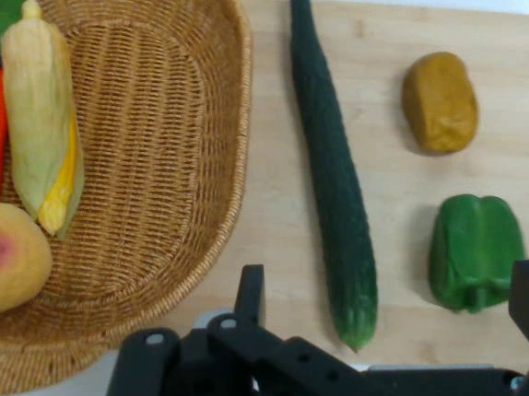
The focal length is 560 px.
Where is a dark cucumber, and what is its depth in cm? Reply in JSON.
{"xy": [348, 259], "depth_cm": 42.4}
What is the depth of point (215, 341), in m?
0.13
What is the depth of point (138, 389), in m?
0.11
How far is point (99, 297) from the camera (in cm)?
43.3
